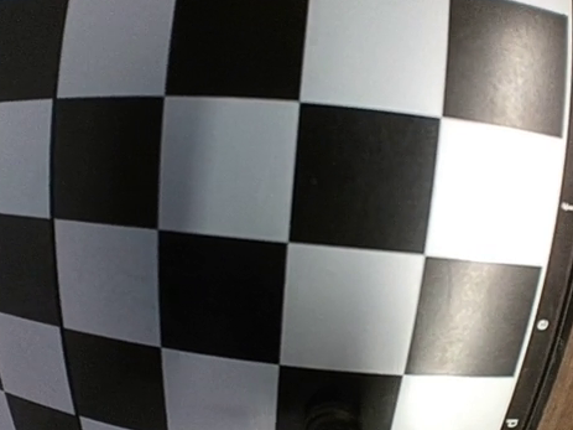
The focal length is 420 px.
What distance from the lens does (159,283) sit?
0.326ft

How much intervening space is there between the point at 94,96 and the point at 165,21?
0.025 meters

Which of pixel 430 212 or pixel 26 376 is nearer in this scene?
pixel 430 212

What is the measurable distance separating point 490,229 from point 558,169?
0.076 feet

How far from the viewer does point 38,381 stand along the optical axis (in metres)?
0.111

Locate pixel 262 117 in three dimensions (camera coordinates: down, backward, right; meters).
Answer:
(-0.022, -0.090, -0.005)

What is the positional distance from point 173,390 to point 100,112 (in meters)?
0.075

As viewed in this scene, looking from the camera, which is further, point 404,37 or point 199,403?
point 199,403

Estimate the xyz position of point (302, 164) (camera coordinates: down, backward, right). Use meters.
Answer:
(-0.011, -0.091, 0.004)

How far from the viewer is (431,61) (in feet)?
0.277

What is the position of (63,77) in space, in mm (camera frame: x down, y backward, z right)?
(-36, -94, -58)

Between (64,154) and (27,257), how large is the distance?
1.28 inches

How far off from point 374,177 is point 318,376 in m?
0.051

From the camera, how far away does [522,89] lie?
0.272 ft

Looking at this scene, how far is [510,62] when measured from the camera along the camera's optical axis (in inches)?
3.24

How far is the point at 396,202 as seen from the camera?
0.296 ft

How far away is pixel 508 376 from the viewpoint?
0.308 ft

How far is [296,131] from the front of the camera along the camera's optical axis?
9.0 cm

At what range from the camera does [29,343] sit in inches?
4.27

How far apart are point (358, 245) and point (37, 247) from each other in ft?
0.283
